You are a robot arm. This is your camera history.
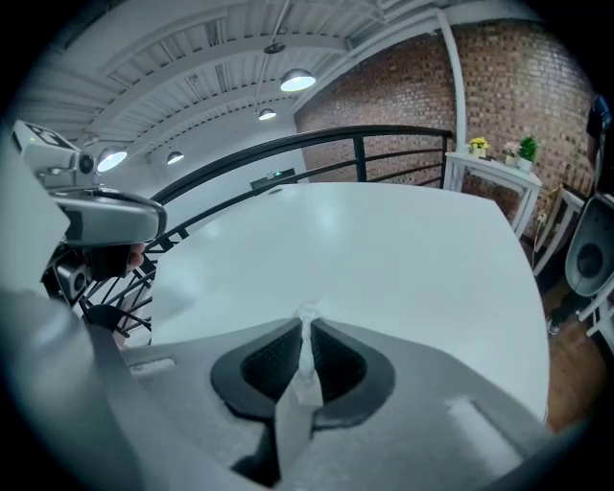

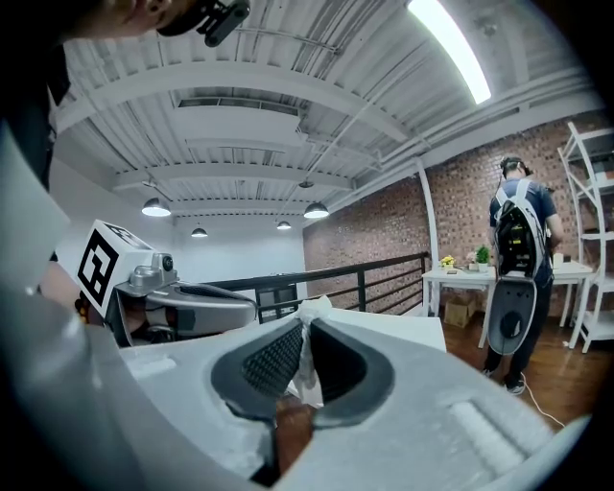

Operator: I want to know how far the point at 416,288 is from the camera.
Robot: 223.9 cm.
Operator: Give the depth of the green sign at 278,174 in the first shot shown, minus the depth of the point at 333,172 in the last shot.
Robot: 205.8 cm.
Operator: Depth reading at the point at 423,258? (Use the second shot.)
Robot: 196.9 cm.
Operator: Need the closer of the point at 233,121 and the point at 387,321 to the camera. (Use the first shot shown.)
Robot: The point at 387,321.
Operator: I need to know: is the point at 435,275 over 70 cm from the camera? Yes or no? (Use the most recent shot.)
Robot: Yes.
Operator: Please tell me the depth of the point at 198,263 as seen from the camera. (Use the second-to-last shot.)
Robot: 26.9 cm.
